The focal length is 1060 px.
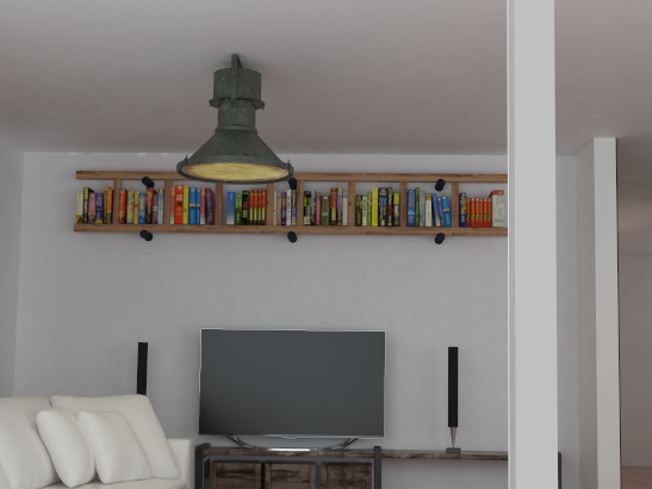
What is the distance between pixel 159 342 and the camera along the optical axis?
7238 mm

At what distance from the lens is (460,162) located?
7342 mm

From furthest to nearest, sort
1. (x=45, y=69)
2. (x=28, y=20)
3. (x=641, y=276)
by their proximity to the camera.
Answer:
(x=641, y=276), (x=45, y=69), (x=28, y=20)

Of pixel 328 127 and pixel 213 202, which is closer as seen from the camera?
pixel 328 127

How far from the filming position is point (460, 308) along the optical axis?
7.21 metres

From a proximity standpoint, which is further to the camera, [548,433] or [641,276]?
[641,276]

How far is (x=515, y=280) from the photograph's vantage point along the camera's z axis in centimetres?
225

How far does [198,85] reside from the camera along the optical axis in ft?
18.7

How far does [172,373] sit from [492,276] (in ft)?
7.52

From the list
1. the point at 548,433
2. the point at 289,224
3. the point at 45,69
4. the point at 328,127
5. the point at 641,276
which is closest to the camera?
the point at 548,433

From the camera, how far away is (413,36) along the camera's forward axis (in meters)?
4.86

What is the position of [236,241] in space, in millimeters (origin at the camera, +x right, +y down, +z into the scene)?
(-619, -20, 7314)

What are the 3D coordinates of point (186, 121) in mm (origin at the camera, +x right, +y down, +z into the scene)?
(-854, -754, 6487)

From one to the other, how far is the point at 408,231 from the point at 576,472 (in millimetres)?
1963

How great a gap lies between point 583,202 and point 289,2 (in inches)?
130

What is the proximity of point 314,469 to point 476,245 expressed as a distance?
6.17 feet

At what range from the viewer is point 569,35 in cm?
481

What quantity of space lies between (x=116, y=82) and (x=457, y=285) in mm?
2796

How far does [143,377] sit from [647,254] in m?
7.69

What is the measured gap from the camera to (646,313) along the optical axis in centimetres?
1270

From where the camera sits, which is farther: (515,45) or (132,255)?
(132,255)

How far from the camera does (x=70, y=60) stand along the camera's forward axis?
5284 millimetres

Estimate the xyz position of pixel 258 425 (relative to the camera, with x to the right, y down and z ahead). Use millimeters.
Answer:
(-449, 1194, 6954)
